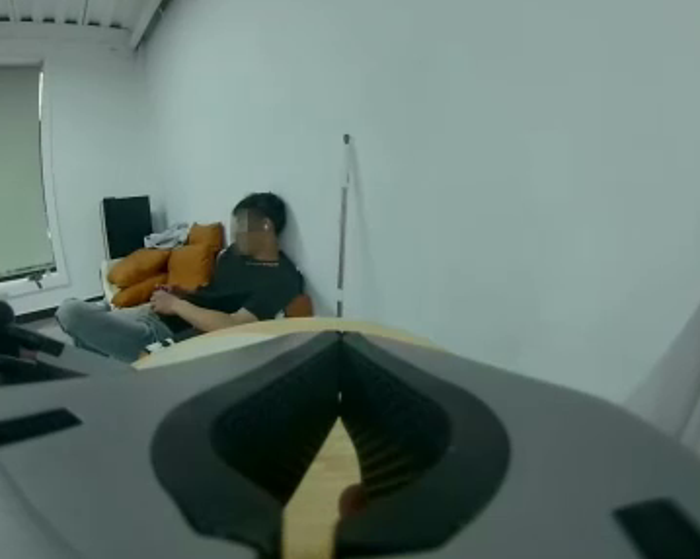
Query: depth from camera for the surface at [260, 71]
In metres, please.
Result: 1.024 metres.
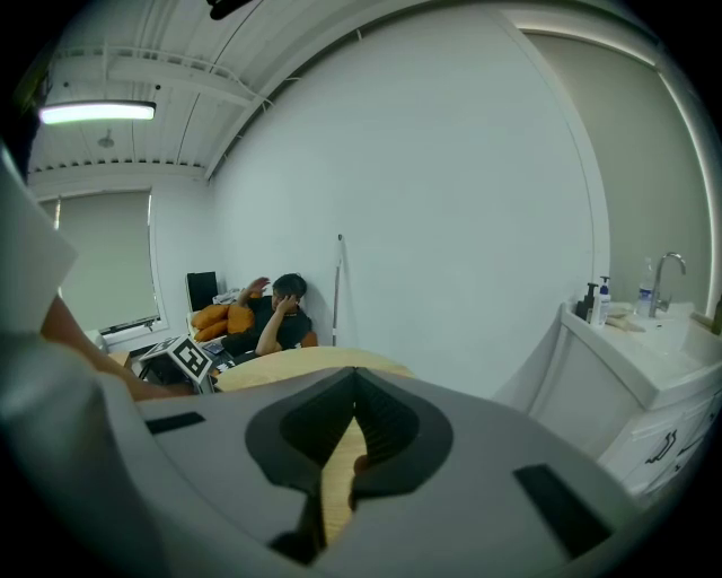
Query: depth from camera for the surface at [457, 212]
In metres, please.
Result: 0.577 metres.
